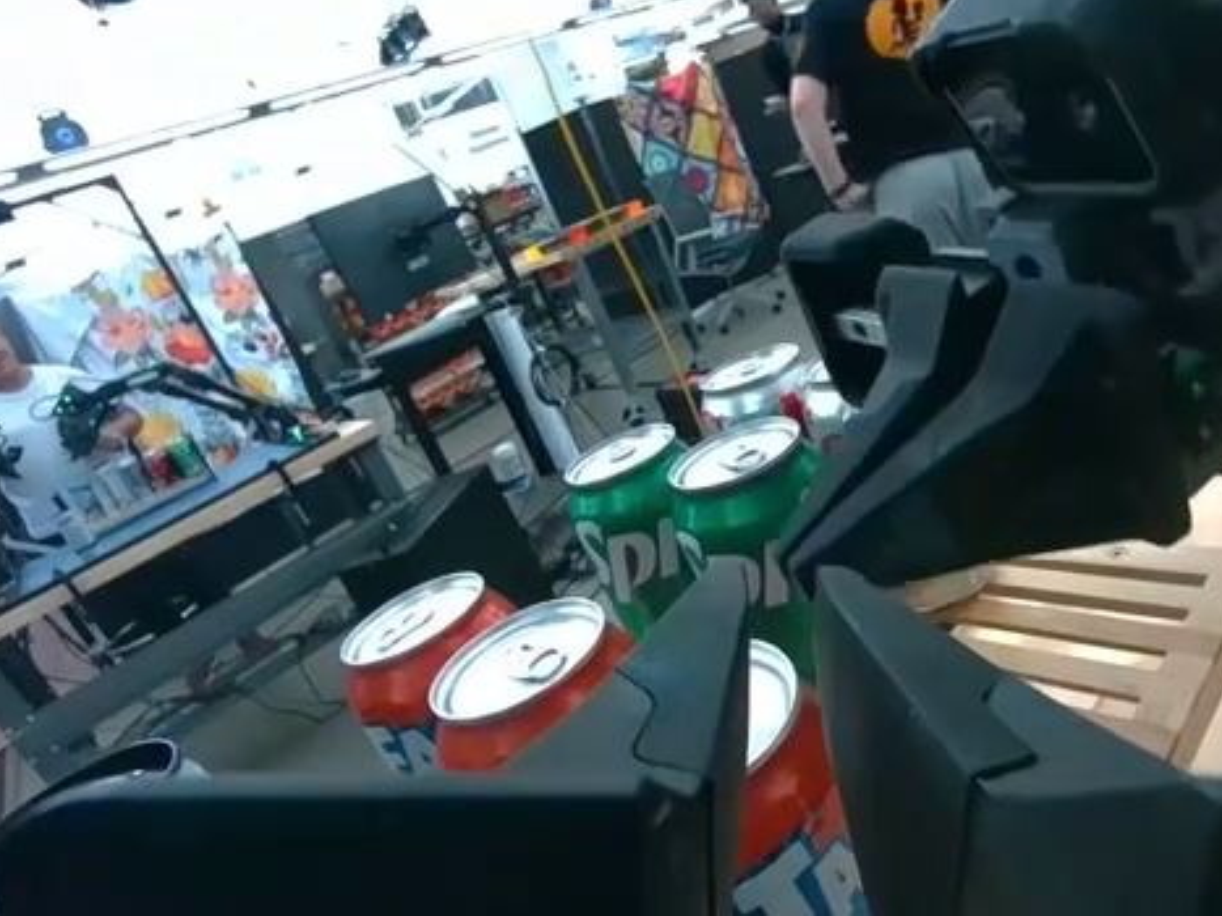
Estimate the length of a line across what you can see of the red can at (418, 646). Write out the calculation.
Real size ≈ 6.3 cm
Endpoints: (371, 736), (457, 574)
Size in pixels = √((457 - 371)² + (736 - 574)²) = 183 px
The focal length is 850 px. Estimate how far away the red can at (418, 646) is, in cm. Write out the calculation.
Depth = focal length × real size / size in pixels = 850 × 6.3 / 183 = 29.3 cm
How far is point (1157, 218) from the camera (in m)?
0.167
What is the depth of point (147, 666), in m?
2.436
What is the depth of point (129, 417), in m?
2.817
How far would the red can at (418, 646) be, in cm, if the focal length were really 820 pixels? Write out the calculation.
Depth = focal length × real size / size in pixels = 820 × 6.3 / 183 = 28.2 cm
